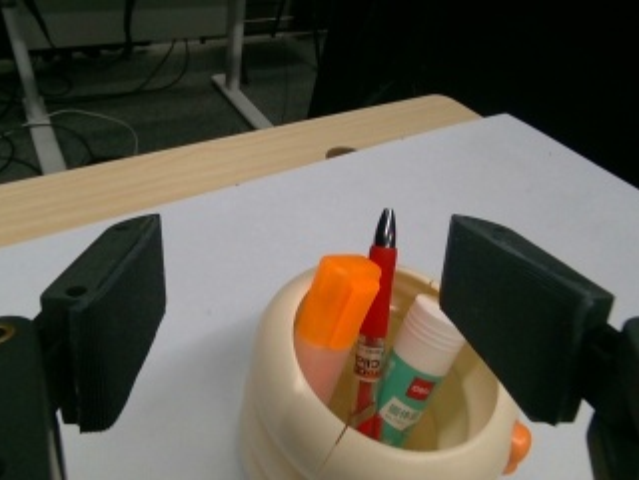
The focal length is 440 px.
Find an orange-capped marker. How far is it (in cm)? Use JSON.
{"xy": [338, 301], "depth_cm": 16.6}
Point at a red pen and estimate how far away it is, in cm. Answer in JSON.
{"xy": [380, 305], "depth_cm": 17.7}
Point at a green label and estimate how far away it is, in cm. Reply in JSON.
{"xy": [418, 365], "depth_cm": 18.0}
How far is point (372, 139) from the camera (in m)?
0.50
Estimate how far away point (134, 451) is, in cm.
21.4
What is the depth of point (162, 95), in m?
1.76
